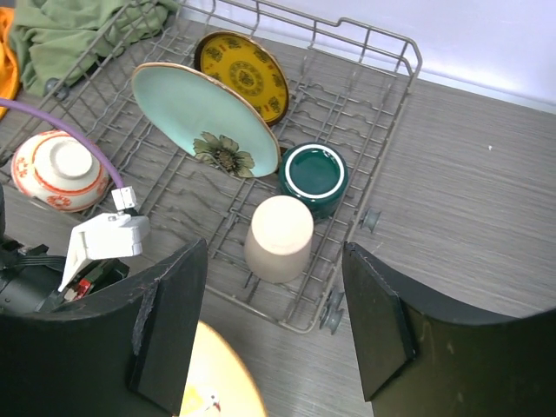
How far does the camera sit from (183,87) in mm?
376

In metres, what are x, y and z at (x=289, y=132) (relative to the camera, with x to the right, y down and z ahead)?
(0.016, -0.118, 0.531)

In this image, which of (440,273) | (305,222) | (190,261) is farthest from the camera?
(440,273)

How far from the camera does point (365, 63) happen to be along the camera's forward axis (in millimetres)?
582

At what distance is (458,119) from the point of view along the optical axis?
0.537 metres

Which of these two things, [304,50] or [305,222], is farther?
[304,50]

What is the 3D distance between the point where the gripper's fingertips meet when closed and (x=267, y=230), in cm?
18.0

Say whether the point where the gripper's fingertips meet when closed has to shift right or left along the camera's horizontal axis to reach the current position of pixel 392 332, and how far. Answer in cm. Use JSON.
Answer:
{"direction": "right", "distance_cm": 3.0}

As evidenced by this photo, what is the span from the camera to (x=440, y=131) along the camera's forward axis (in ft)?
1.736

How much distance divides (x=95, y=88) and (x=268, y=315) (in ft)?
1.483

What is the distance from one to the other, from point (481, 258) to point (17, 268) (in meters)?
0.516

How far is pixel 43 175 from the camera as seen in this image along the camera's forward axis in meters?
0.411

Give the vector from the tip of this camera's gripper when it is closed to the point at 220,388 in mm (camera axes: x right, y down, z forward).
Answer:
(-50, 142, 150)

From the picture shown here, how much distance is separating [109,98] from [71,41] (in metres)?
0.098

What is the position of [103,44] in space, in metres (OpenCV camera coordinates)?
(-0.293, -0.273, 0.563)

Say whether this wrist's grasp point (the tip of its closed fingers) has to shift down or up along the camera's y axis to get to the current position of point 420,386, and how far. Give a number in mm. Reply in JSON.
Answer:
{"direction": "down", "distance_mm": 18}

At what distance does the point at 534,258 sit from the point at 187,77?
493 millimetres

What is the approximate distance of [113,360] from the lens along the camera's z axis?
6.7 centimetres

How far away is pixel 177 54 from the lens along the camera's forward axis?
0.594m

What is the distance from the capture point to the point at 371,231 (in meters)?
0.468

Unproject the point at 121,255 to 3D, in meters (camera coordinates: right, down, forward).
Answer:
(-0.122, 0.037, 0.262)

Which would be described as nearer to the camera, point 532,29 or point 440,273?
point 440,273

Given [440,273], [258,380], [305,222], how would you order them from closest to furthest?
[305,222] → [258,380] → [440,273]

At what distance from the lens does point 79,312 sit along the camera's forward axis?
70mm

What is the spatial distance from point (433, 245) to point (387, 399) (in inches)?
16.36

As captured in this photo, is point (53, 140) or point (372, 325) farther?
point (53, 140)

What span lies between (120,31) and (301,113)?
0.351 metres
